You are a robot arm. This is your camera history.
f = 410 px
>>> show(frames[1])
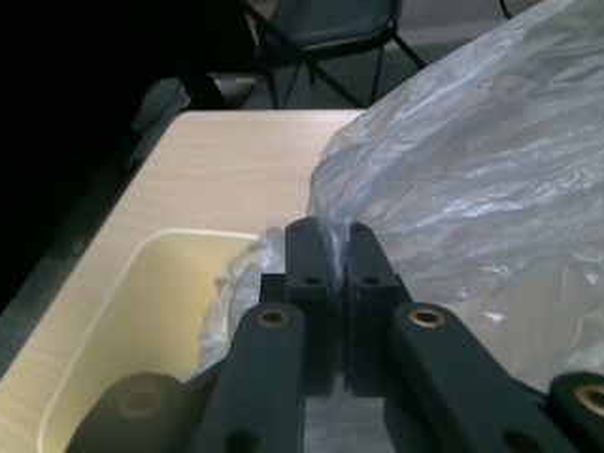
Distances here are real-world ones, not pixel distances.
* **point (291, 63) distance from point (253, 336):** 1111 mm.
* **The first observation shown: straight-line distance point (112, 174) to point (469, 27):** 1398 mm.
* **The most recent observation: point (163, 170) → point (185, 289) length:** 298 mm.
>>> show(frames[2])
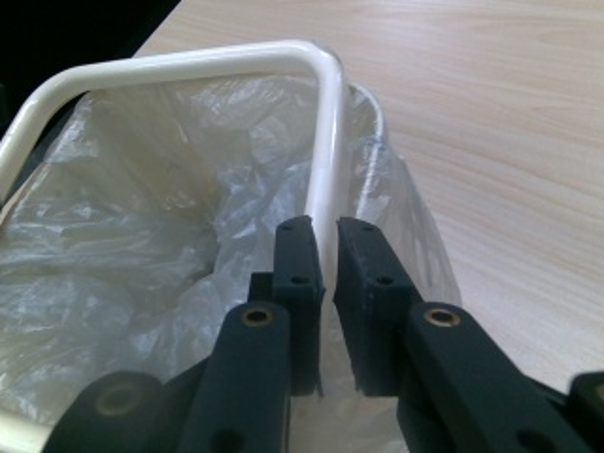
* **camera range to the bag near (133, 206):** 215 mm.
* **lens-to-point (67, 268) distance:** 185 mm.
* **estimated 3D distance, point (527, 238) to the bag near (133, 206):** 236 mm.
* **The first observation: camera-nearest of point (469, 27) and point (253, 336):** Point (253, 336).
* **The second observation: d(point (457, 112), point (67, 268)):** 281 mm.
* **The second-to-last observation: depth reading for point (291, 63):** 1082 mm.
